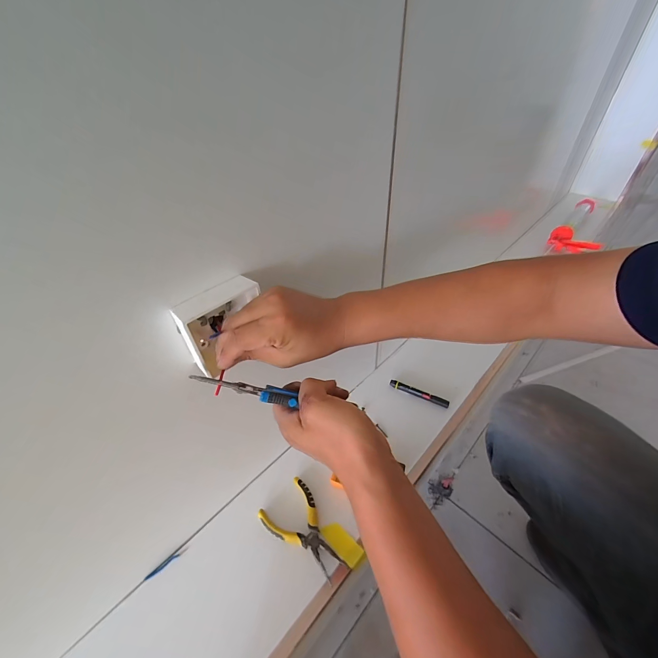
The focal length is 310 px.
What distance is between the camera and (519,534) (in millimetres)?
644

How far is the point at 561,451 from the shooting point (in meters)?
0.402

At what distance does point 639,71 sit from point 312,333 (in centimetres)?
181.9

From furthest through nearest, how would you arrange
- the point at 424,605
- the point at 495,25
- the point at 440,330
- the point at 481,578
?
1. the point at 495,25
2. the point at 481,578
3. the point at 440,330
4. the point at 424,605

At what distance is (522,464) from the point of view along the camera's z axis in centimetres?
43.6

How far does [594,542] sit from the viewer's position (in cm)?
37.2

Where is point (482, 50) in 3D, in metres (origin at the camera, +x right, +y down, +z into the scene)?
(0.466, -0.848, 0.930)

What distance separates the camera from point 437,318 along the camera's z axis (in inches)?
12.81

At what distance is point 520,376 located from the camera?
90.4cm

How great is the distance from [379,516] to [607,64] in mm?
1728

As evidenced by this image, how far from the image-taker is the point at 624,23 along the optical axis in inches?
39.18

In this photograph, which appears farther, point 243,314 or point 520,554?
point 520,554

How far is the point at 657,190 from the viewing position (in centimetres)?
151.9

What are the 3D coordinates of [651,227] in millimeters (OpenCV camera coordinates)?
(1491, -468, 1413)

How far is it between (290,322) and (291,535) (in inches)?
16.05

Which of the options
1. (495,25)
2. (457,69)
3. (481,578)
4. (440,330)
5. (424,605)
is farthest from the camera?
(457,69)

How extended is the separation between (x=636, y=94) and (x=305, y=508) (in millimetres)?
1994

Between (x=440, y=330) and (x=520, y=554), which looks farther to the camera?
(x=520, y=554)

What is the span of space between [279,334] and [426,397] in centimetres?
49.2

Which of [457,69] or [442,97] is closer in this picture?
[457,69]

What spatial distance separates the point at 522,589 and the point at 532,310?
607 millimetres

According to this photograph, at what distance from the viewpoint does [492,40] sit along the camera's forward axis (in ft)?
2.914

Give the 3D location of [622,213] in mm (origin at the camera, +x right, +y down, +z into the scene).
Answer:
(1440, -566, 1497)
